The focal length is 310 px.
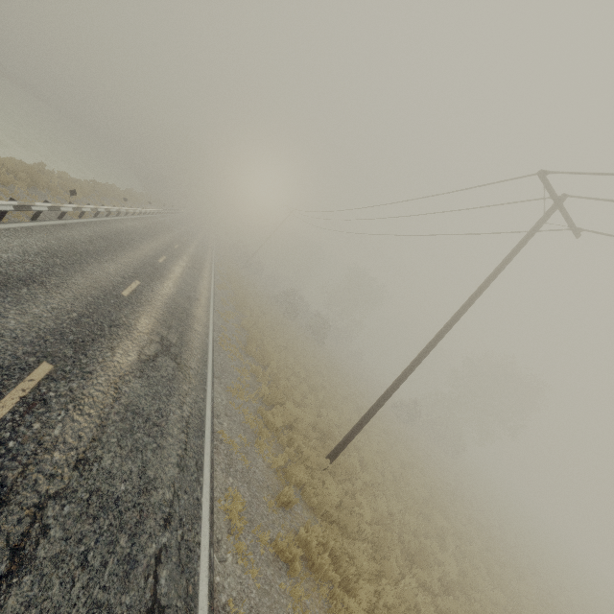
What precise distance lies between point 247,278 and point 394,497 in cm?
3426

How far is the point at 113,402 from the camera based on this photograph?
242 inches

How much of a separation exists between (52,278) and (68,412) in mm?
4924

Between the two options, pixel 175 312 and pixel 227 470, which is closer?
pixel 227 470

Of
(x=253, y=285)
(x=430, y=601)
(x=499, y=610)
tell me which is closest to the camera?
(x=430, y=601)

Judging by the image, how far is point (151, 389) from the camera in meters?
7.37

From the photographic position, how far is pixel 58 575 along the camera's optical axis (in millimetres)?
3434

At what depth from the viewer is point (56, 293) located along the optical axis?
788cm

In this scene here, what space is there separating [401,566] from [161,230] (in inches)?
1068

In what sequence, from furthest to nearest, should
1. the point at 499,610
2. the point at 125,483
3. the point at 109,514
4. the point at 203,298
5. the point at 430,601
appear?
the point at 203,298
the point at 499,610
the point at 430,601
the point at 125,483
the point at 109,514

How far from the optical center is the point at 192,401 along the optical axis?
27.0 feet

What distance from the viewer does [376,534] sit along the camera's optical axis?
8.85 m

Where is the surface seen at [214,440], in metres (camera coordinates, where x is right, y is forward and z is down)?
(-2.34, 7.77, 3.39)

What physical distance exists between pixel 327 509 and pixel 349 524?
684mm

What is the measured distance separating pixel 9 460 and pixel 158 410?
3.00 m

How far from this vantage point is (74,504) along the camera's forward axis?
13.6ft

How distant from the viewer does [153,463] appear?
18.5 ft

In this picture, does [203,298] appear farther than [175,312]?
Yes

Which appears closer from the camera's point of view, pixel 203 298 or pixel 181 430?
pixel 181 430
